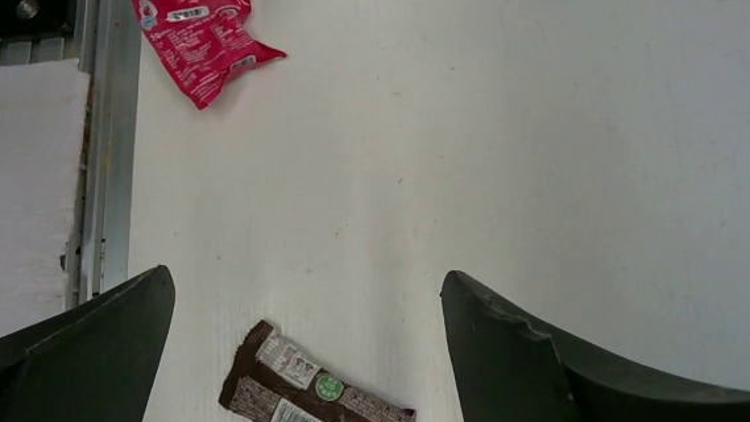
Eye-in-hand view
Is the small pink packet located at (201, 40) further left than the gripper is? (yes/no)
Yes.
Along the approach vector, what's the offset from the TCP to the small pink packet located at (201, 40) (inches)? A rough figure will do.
10
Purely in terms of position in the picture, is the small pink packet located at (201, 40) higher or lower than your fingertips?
Higher.
